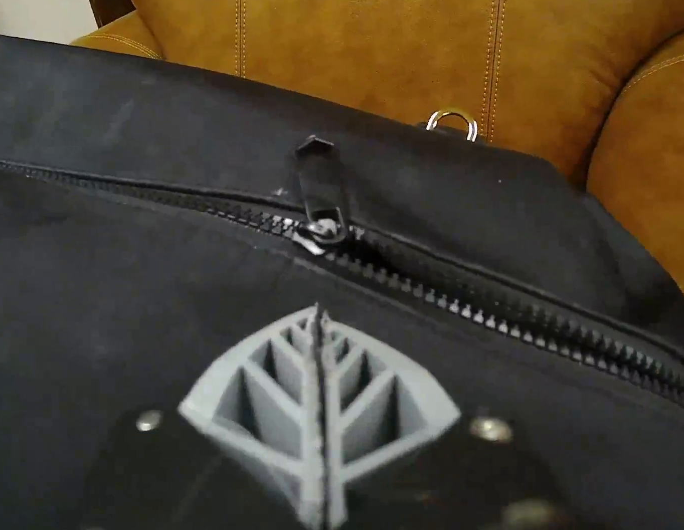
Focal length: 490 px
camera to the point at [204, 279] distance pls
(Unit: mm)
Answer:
129 mm.
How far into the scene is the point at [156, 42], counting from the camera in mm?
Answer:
621 mm.
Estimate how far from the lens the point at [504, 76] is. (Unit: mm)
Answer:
468 mm.
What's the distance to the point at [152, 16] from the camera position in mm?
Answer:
596 mm.
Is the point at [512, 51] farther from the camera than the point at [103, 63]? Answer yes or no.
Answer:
Yes.
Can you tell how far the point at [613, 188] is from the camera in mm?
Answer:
429 mm.
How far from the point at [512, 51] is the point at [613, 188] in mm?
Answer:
164 mm.
